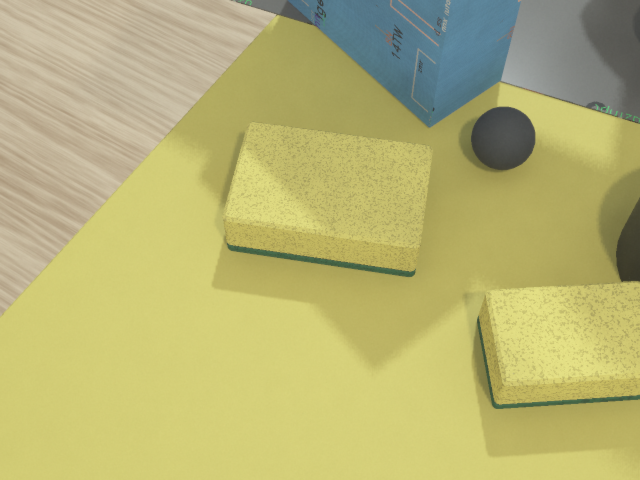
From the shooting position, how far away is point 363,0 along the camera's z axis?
0.567m

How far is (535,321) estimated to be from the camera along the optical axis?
0.477 m

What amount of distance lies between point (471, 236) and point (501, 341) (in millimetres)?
94

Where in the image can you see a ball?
[503, 138]

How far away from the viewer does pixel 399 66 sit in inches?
22.66

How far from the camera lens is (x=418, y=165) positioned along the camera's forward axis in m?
0.530

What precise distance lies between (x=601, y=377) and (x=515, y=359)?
44mm

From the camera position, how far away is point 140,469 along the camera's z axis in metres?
0.470

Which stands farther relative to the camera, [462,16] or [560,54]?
[560,54]

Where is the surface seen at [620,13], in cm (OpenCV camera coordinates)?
(21.7, -16.3, 64.5)

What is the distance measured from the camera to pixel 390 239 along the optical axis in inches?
19.78

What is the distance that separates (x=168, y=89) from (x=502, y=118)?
1026 mm

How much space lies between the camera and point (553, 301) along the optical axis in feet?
1.584

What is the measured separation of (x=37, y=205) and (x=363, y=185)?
959 millimetres

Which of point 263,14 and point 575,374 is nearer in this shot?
point 575,374

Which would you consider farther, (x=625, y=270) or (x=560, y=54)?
(x=560, y=54)

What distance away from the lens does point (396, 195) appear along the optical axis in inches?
20.41

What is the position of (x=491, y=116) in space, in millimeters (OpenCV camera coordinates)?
(105, -76, 548)
